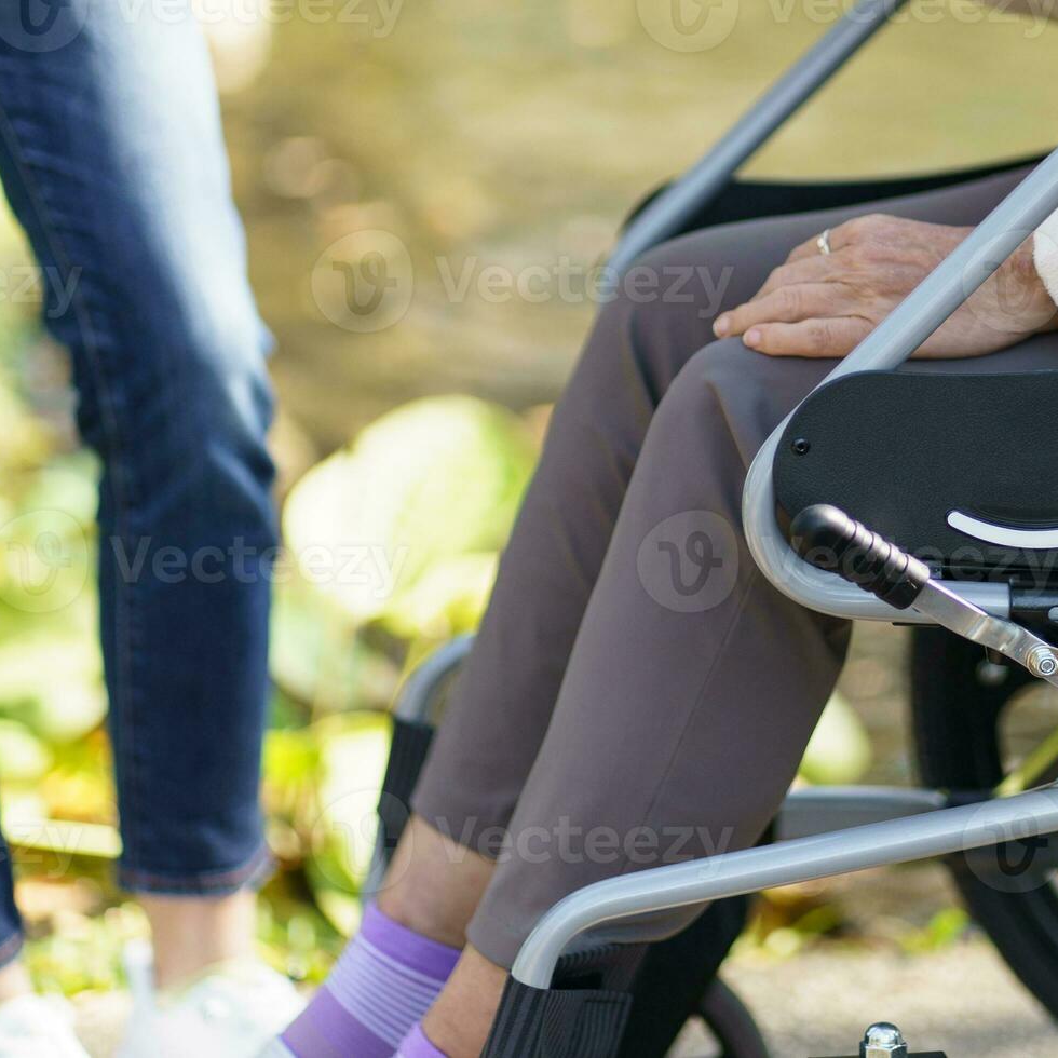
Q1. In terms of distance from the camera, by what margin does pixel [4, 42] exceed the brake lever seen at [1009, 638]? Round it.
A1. The offset in depth of pixel [4, 42] relative to the brake lever seen at [1009, 638] is 0.3m.

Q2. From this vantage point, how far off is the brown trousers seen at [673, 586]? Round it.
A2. The image puts the brown trousers seen at [673, 586] at a depth of 1.4m.

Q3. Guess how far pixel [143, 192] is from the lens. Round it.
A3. Seen from the camera, pixel [143, 192] lies at a depth of 1.6m.

